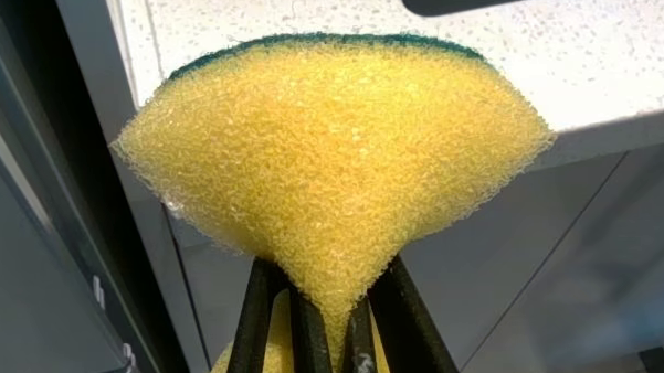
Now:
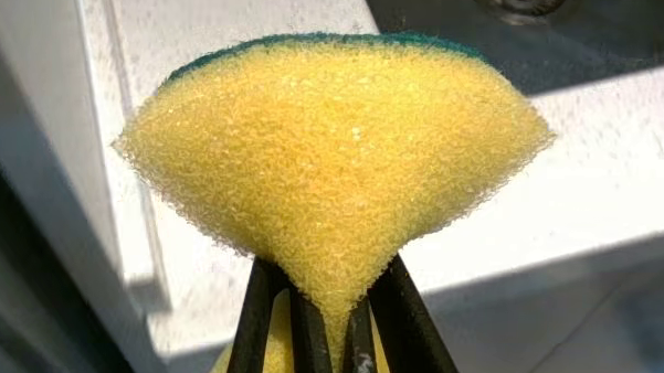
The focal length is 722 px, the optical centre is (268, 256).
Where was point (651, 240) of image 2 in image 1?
[621, 124]
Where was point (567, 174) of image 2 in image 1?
[546, 66]
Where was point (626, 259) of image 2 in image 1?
[599, 147]
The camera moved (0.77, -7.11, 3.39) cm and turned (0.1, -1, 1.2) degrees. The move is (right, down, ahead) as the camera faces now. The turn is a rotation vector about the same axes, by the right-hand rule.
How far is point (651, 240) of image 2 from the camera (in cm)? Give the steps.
Match in image 1: (621, 124)
Lens distortion: small
Without the rotation = (621, 124) rotated by (-0.1, 1, -1.2) degrees = (634, 117)
Shift in y = 117 - 240 = -123 px
Pixels from centre = 117 - 256 = -139 px
Depth = (focal length × move down - pixels from centre × move ahead) / shift = (722 × (-7.11) - (-139) × 3.39) / (-123) = (-5133.42 - (-471.21)) / (-123) = -4662.21 / (-123) = 37.9 cm
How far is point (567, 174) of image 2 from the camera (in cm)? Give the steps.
Match in image 1: (546, 66)
Lens distortion: small
Without the rotation = (546, 66) rotated by (-0.1, 1, -1.2) degrees = (556, 60)
Shift in y = 60 - 174 = -114 px
Pixels from centre = 60 - 256 = -196 px
Depth = (focal length × move down - pixels from centre × move ahead) / shift = (722 × (-7.11) - (-196) × 3.39) / (-114) = (-5133.42 - (-664.44)) / (-114) = -4468.98 / (-114) = 39.2 cm
